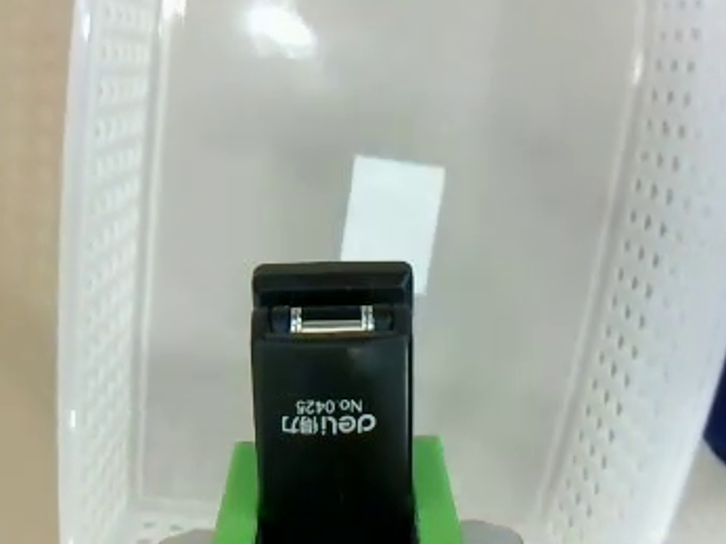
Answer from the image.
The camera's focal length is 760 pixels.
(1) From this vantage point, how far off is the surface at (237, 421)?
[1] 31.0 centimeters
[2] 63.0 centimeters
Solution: [1]
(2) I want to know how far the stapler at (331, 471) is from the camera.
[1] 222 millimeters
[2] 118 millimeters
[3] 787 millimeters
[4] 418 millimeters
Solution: [2]
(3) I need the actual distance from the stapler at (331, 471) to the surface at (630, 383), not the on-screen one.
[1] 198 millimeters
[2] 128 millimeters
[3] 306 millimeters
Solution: [1]
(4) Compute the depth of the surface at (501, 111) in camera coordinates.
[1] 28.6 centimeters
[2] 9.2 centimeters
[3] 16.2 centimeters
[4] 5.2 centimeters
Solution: [1]
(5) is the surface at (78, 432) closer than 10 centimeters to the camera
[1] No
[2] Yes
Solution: [1]
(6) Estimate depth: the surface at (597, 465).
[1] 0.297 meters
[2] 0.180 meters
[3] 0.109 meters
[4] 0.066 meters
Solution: [1]
